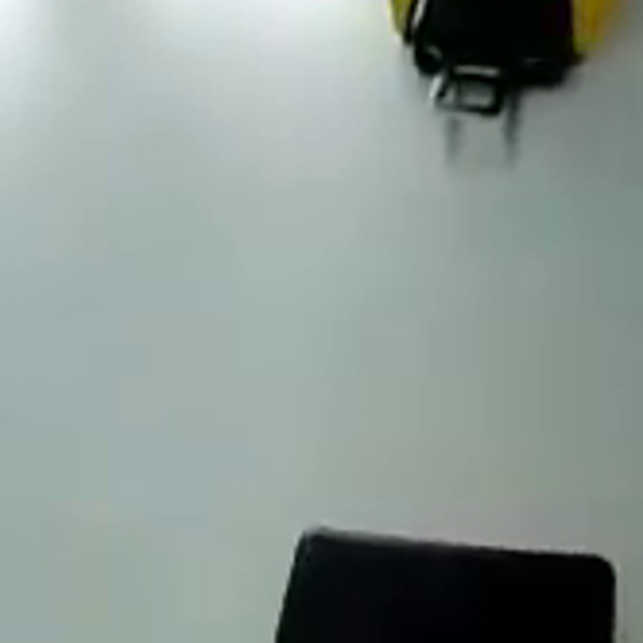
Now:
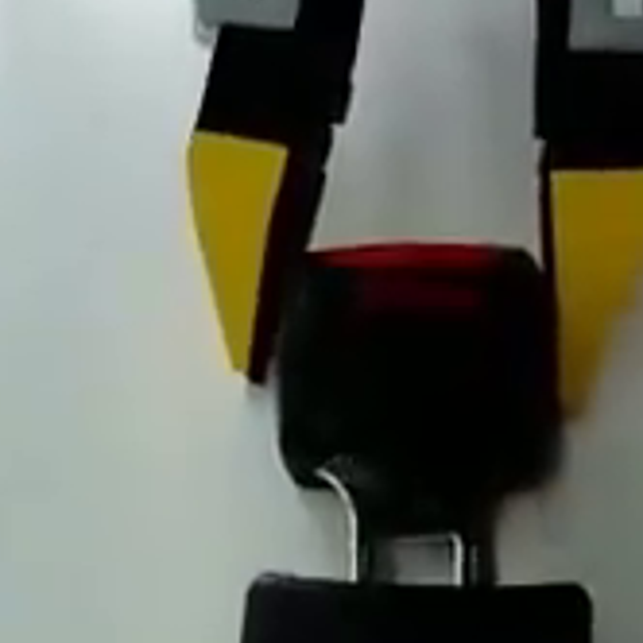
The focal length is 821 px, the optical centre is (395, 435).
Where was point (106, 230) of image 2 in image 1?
[181, 239]
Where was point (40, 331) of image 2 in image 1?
[111, 325]
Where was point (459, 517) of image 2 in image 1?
moved
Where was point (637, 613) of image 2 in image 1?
out of view
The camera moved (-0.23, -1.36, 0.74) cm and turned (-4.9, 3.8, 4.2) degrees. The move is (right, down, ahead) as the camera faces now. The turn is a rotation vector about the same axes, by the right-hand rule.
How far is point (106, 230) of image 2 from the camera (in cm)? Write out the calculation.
Match in image 1: (181, 239)
Lens distortion: too large to triangulate
Depth by eye ≈ 19.7 cm
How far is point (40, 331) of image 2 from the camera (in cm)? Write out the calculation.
Match in image 1: (111, 325)
Lens distortion: too large to triangulate
Depth by eye ≈ 18.2 cm
